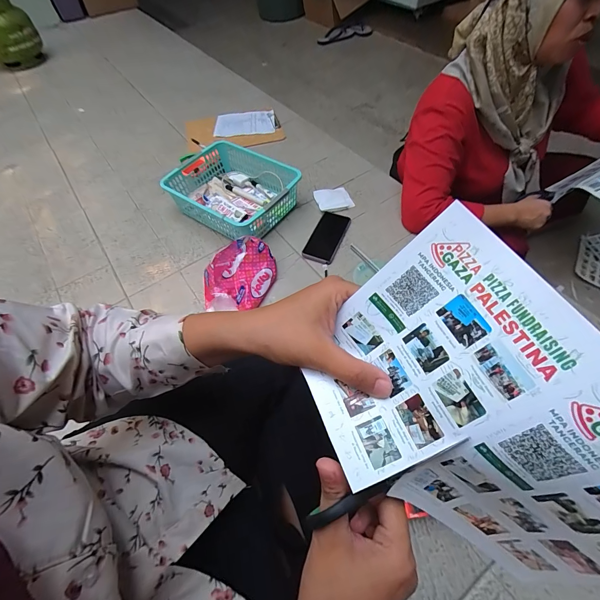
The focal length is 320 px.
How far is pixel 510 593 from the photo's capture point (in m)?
0.440

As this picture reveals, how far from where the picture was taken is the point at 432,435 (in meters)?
0.178

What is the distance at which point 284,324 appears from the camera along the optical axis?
21.5cm

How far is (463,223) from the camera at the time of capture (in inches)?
6.98

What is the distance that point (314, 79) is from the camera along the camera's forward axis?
1513mm

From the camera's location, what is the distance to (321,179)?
37.56 inches

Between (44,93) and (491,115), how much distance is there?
1.329m

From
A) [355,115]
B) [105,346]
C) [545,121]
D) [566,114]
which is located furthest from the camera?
[355,115]

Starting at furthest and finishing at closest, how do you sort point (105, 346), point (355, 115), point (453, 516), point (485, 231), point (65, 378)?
point (355, 115) > point (105, 346) > point (65, 378) > point (453, 516) > point (485, 231)

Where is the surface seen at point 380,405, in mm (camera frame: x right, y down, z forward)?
(51, 67, 201)

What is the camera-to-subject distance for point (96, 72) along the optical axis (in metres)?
1.133

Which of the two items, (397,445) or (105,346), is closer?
(397,445)

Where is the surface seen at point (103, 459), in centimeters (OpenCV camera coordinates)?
(-22.6, 18.4, 36.3)

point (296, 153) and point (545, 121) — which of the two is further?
point (296, 153)

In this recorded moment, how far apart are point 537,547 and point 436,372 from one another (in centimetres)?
11.2

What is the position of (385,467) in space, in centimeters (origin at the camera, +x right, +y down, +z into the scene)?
(5.0, 9.8, 18.5)

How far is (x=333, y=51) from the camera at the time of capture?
5.425ft

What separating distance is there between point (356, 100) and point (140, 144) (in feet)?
3.341

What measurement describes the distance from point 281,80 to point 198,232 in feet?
4.184

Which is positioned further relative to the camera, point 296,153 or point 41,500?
point 296,153

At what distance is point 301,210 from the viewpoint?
0.864 m

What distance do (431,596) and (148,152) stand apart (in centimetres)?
122.1

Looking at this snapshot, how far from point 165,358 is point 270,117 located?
107.8 centimetres
